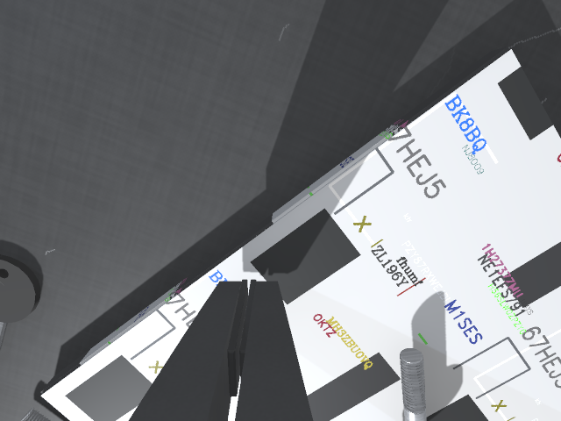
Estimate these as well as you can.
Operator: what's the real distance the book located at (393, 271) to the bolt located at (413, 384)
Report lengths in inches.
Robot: Roughly 1.6 in.
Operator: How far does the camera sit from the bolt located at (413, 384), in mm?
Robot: About 123 mm.
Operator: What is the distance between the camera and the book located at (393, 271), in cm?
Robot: It's 12.4 cm away.
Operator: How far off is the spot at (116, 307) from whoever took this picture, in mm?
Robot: It's about 140 mm away.
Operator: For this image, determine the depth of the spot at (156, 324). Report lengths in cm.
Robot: Roughly 13.1 cm from the viewpoint.
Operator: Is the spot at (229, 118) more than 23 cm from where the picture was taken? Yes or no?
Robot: no
